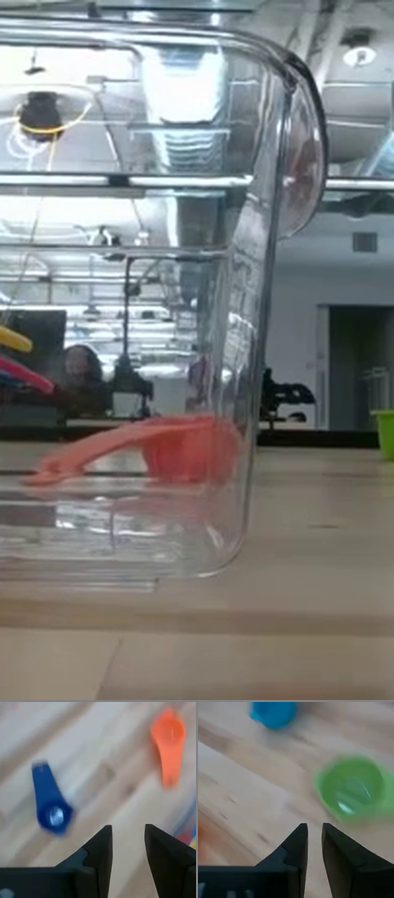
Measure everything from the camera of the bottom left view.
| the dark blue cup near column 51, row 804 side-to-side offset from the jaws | 11 centimetres left |
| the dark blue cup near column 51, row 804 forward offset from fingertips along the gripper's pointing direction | 17 centimetres |
